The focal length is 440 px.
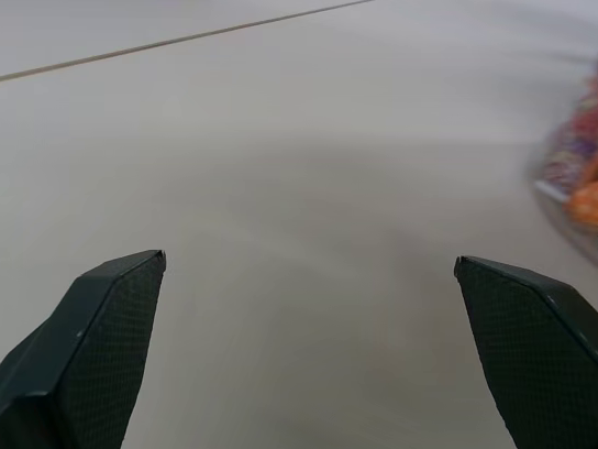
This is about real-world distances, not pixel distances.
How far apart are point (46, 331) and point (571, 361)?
0.253 feet

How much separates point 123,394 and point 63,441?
0.050 feet

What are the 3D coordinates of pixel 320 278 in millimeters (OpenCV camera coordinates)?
(7, 18, 141)

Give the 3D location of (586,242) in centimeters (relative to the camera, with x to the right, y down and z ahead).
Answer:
(12.9, 0.8, 19.8)

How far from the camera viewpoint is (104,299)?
0.067 meters

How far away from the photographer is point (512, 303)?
81mm

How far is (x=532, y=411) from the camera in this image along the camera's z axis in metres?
0.072

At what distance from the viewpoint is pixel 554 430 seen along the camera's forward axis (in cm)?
6.6

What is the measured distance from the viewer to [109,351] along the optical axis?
0.066 meters

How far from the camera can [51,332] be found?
0.060m

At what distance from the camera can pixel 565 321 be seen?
0.221 feet

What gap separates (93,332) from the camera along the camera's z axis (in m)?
0.062

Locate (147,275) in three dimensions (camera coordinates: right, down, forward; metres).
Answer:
(-0.031, 0.010, 0.087)

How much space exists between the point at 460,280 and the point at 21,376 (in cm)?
8.8

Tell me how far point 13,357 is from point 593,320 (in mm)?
87

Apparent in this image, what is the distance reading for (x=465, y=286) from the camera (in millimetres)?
98
